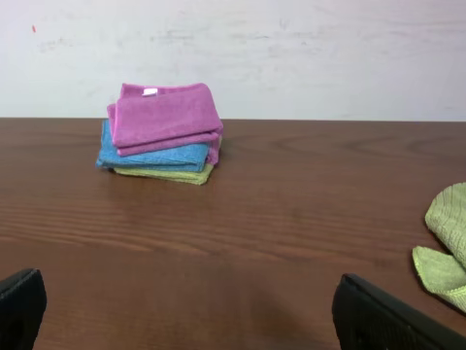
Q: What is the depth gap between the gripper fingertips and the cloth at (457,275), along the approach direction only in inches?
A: 5.7
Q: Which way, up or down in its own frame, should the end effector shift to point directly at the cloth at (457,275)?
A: down
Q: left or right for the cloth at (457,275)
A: right
